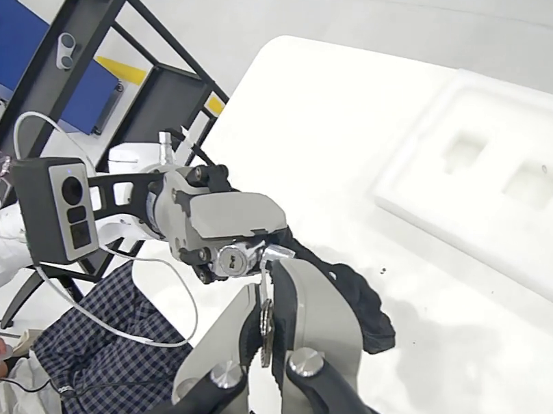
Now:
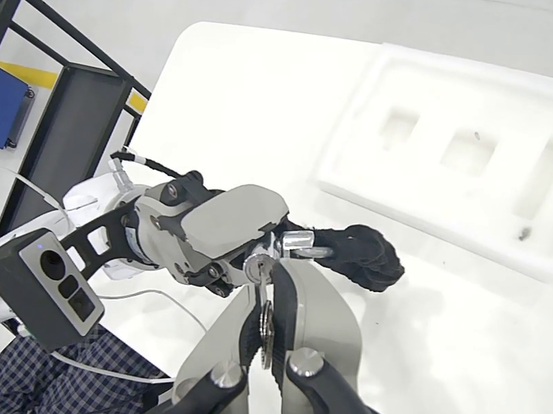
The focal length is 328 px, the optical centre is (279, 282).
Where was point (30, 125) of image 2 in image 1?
[116, 116]
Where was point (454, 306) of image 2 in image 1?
[496, 337]
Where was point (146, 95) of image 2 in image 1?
[224, 100]
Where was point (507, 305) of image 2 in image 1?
out of view
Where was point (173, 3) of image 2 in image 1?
[260, 15]
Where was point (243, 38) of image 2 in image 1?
[322, 54]
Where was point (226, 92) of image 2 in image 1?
[298, 103]
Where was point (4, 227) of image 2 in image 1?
hidden
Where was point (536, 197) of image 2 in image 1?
out of view
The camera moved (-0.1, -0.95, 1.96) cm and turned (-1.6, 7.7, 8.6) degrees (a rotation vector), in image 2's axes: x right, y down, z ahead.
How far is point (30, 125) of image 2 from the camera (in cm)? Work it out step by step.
Same point in image 1: (116, 116)
Lens distortion: too large to triangulate
Depth: about 175.0 cm
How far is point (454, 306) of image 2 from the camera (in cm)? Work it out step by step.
Same point in image 1: (496, 337)
Lens distortion: too large to triangulate
Depth: about 39.9 cm
